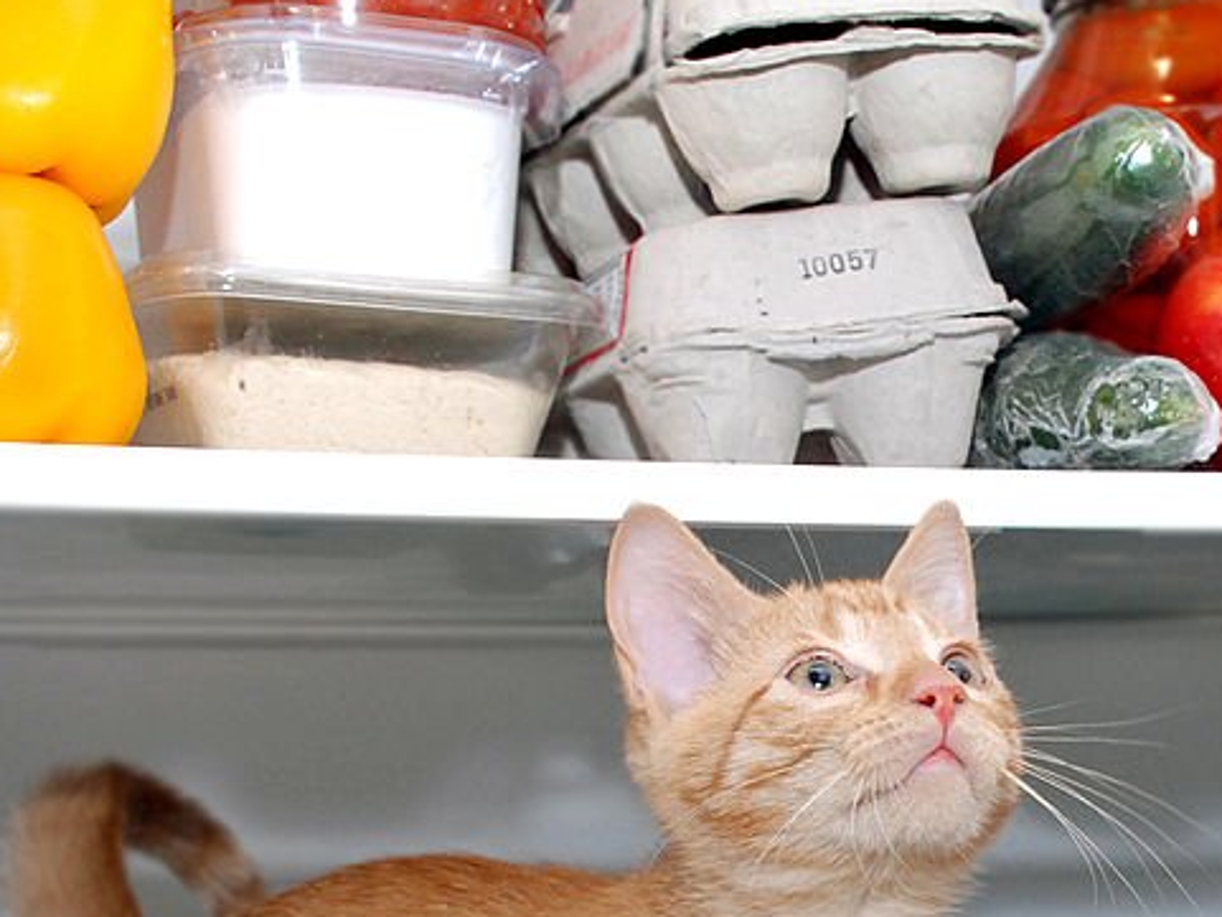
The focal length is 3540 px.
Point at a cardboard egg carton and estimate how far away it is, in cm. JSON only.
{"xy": [793, 339], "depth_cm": 94.6}
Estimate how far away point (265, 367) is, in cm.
90.6
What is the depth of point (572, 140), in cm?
99.0
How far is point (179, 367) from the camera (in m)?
0.914
